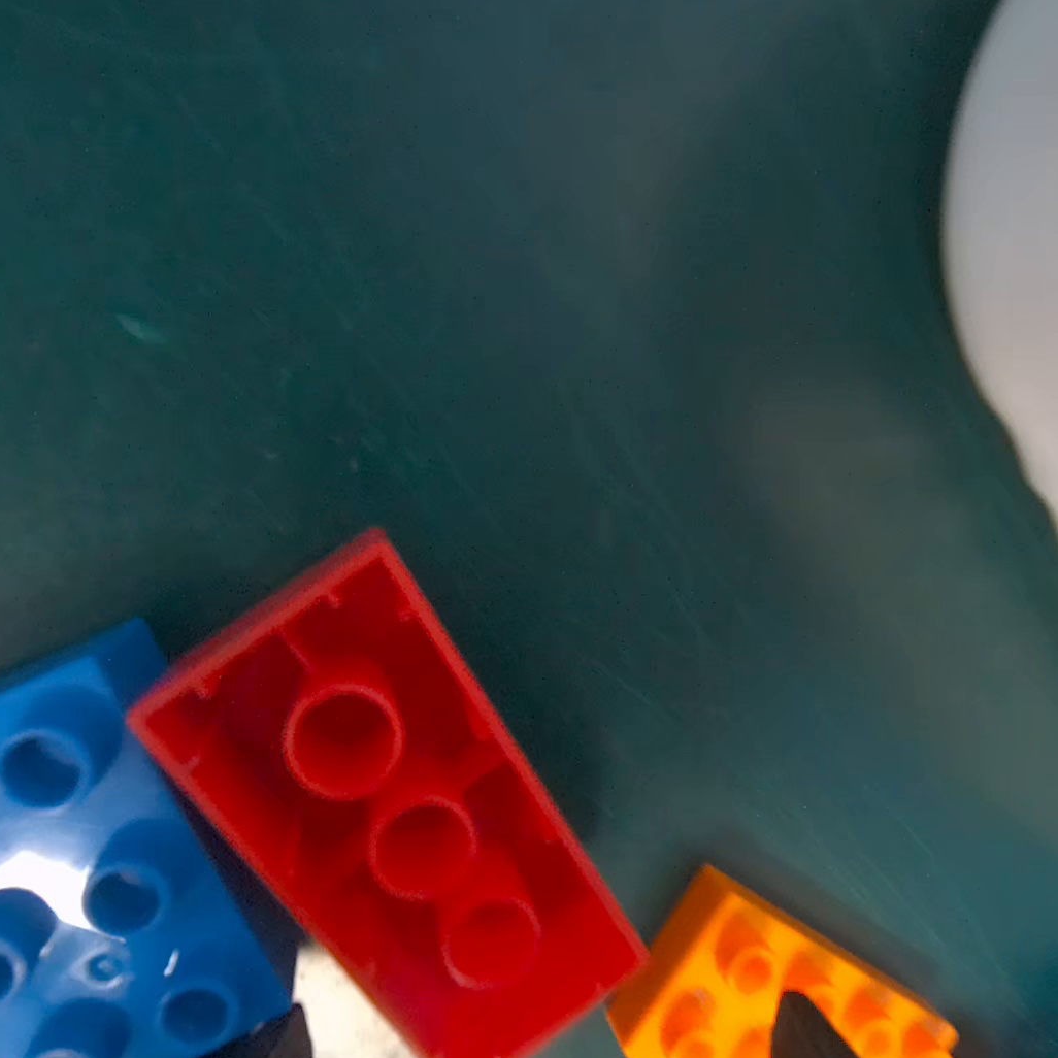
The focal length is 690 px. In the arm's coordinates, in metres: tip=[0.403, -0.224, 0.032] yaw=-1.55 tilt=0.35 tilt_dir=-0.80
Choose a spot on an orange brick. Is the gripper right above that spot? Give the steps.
Orange brick: pixel (691, 1013)
Going straight down, the gripper lands at: (532, 1024)
Gap right in the image ≈ 0.031 m
Gap up in the image ≈ -0.016 m
Image right, in the arm's axes = (cos(yaw), sin(yaw)) = (cos(-1.55), sin(-1.55)) = (0.021, -1.000)
Image up, in the arm's axes = (-sin(yaw), cos(yaw)) = (1.000, 0.021)
Move = gap right * image right + gap up * image up = 0.031 * (0.021, -1.000) + (-0.016) * (1.000, 0.021) = (-0.015, -0.031) m
Target = tip + move = (0.403, -0.224) + (-0.015, -0.031) = (0.388, -0.255) m
Length of the move = sqrt((-0.015)^2 + (-0.031)^2) = 0.034 m
Lined up (within 0.02 m)? 0.034 >= 0.02, so no
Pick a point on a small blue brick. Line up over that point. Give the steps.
Small blue brick: pixel (4, 828)
Going straight down, the gripper lands at: (532, 1024)
Gap right in the image ≈ -0.059 m
Gap up in the image ≈ 0.032 m
Image right, in the arm's axes = (cos(yaw), sin(yaw)) = (cos(-1.55), sin(-1.55)) = (0.021, -1.000)
Image up, in the arm's axes = (-sin(yaw), cos(yaw)) = (1.000, 0.021)
Move = gap right * image right + gap up * image up = -0.059 * (0.021, -1.000) + 0.032 * (1.000, 0.021) = (0.031, 0.060) m
Target = tip + move = (0.403, -0.224) + (0.031, 0.060) = (0.434, -0.164) m
Length of the move = sqrt(0.031^2 + 0.060^2) = 0.068 m
Lined up already (within 0.02 m)? 0.068 >= 0.02, so no
